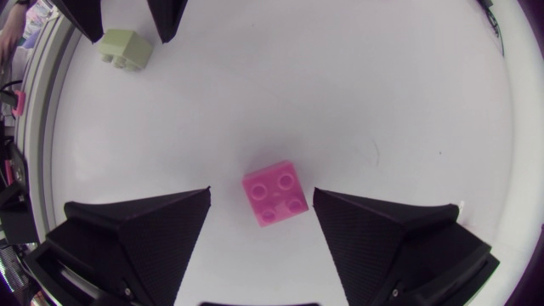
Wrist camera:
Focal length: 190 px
**Compare the spot at (171, 12) with the pink duplo brick at (275, 195): which one is closer to the camera?**
the spot at (171, 12)

**How far do you reckon the pink duplo brick at (275, 195) is from the spot at (103, 202)? Roughly is fine. Write numbers in words.**
six inches

**Estimate the camera's range to the spot at (275, 13). Roughly is fine. Write numbers in words.**
five inches

**how far is it the spot at (294, 147) to the spot at (279, 215)
Roughly is fine. Write numbers in words.**
two inches

**In this photo, does the spot at (333, 93) lie less than 10 inches from the point the shot was taken from? (yes/no)**
yes

